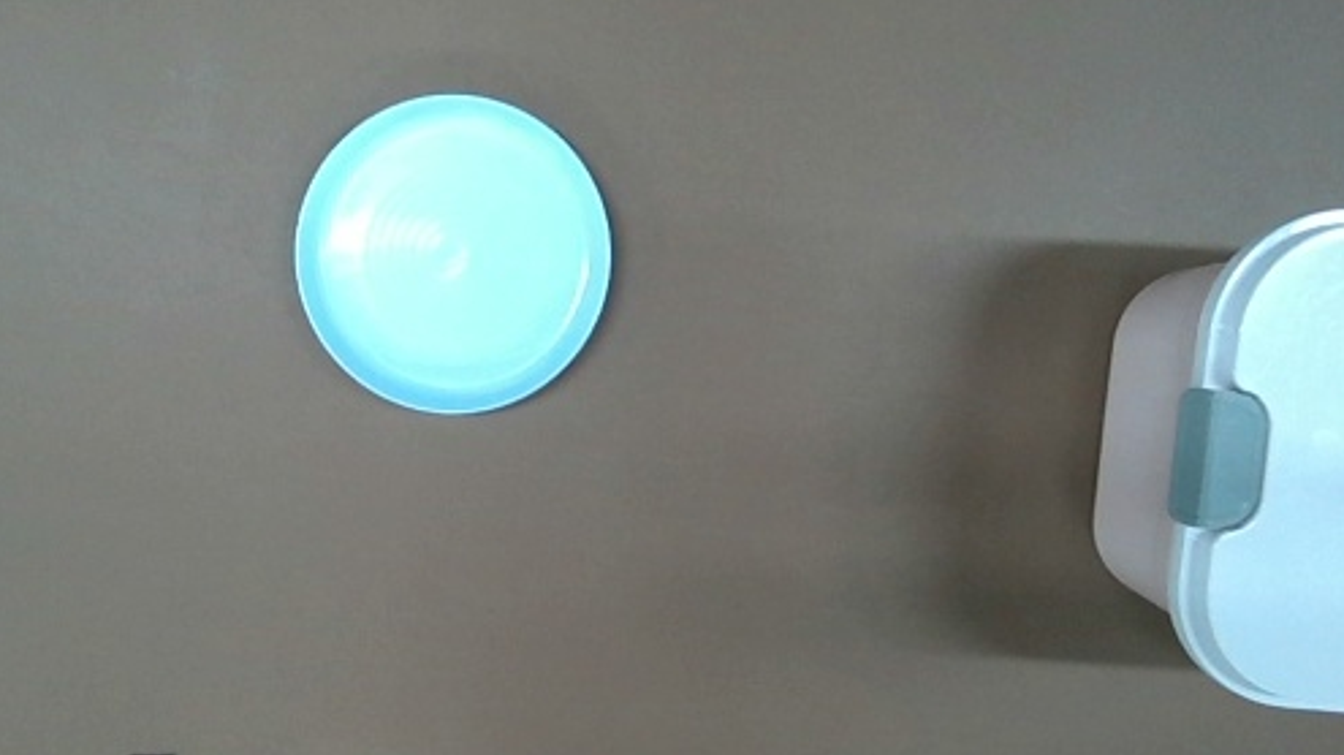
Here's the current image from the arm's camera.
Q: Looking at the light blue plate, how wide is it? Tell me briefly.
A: I'd estimate 18.7 centimeters.
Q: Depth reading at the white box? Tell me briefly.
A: I'd estimate 48.7 centimeters.
